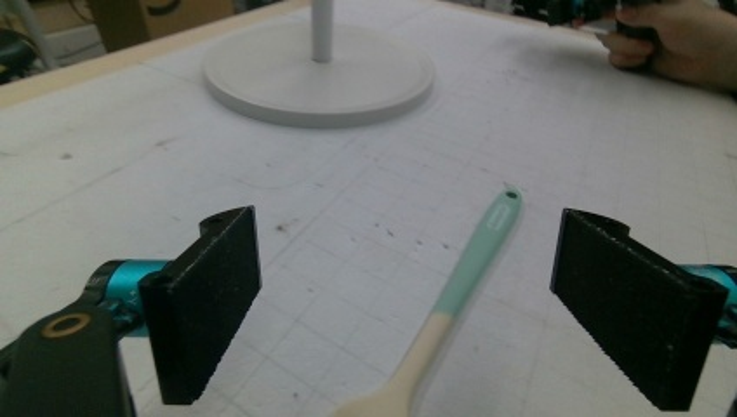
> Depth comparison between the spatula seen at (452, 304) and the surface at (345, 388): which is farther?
It would be the spatula seen at (452, 304).
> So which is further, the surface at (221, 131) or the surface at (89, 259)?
The surface at (221, 131), it's more distant.
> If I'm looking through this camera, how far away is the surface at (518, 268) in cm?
It's 19.6 cm away.
